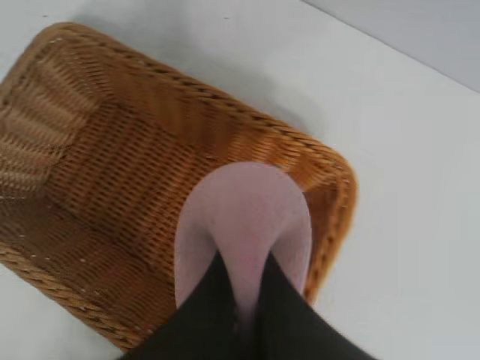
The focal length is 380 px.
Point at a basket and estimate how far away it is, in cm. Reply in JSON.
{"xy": [98, 172], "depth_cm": 35.3}
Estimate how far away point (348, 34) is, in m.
0.38
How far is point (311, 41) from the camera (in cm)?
37.7
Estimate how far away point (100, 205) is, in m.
0.34
